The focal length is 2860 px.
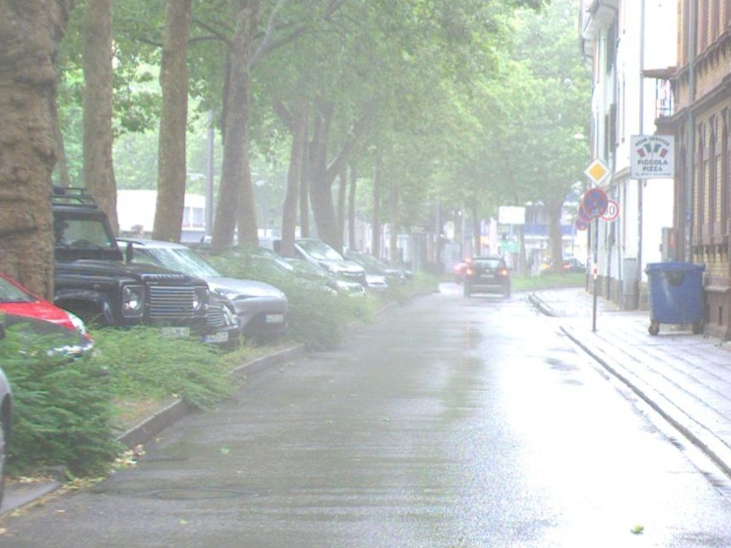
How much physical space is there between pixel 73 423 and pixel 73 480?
0.78 meters

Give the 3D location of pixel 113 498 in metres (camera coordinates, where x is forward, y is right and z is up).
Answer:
(16.56, -1.45, -1.28)

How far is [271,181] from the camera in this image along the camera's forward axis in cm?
6618

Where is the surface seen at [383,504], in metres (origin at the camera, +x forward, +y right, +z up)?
(16.16, 0.10, -1.30)

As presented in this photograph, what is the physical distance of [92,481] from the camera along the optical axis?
18.1m

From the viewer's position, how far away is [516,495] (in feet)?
55.5

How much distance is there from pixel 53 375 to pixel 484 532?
16.4 feet

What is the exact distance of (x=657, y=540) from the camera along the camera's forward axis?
14.5 meters

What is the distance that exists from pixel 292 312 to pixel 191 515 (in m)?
26.2

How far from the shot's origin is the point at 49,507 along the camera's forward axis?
16.1 metres

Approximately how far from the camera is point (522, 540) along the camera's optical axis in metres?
14.3

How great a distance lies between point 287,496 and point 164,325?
36.5 feet

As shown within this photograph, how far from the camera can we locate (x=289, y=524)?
1515cm

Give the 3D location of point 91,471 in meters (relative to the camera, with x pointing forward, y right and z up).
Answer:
(18.41, -1.75, -1.25)

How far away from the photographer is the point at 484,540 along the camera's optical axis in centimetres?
1423

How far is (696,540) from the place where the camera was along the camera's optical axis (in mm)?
14280

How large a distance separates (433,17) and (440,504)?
146 ft

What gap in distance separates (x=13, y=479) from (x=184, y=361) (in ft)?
35.6
